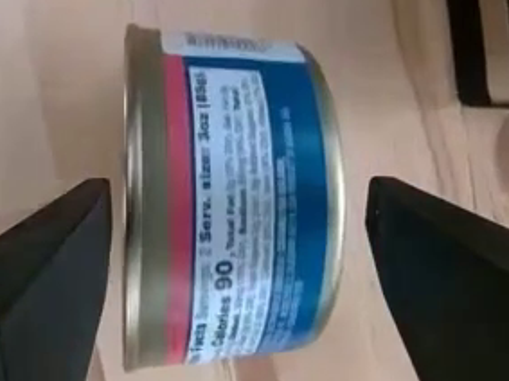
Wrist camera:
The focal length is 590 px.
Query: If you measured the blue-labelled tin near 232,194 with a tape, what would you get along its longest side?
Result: 70 millimeters.
